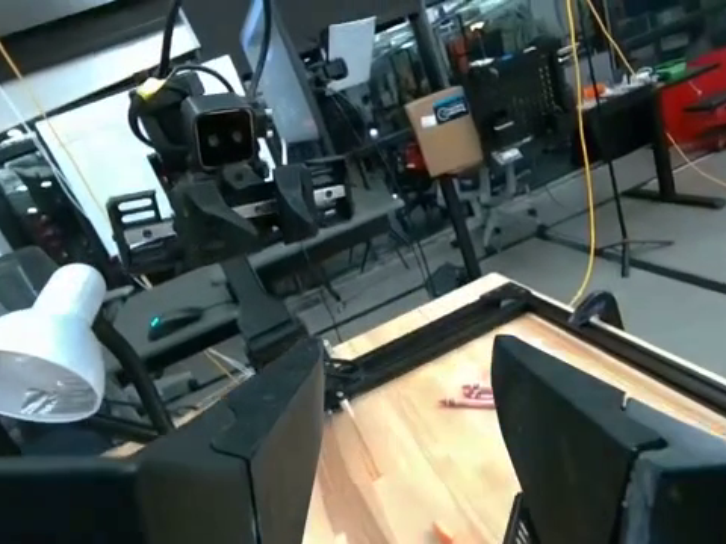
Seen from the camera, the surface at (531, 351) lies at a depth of 0.09 m.
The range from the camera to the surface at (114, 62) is 3.00 m.
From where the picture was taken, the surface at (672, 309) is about 2.06 m away.
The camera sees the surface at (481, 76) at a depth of 2.16 m.
